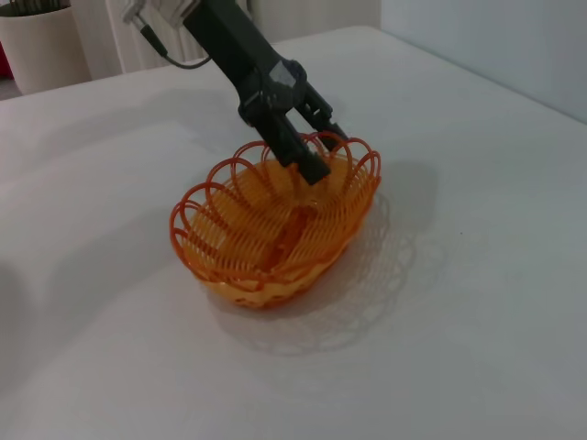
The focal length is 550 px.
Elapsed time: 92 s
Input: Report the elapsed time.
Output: The elapsed time is 92 seconds.
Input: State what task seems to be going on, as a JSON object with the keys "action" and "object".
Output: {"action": "gripping or releasing", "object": "basket"}
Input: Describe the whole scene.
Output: A black gripper reaches over the rim of an orange woven basket with a looped red-orange edge. The basket sits on a plain white surface. Part of a pale pot with something green in it shows in the top left corner.
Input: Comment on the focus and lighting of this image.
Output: The image is slightly soft, with diffuse lighting and faint shadows on the surface.
Input: How far from the camera would you say the point at (x=279, y=107) is (centimeters)?
Output: 37.2
